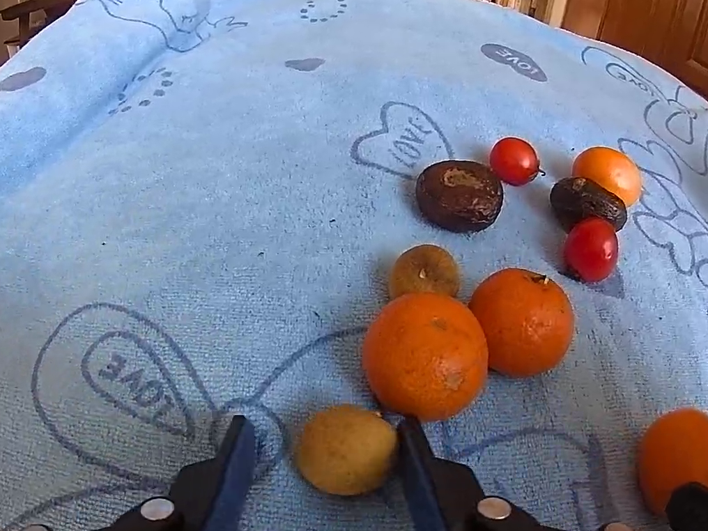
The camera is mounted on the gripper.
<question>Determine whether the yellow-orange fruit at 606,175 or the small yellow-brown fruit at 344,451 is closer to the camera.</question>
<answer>the small yellow-brown fruit</answer>
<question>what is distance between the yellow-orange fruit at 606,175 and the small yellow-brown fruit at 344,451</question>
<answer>20.4 cm</answer>
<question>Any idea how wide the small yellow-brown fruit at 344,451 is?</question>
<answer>2.6 cm</answer>
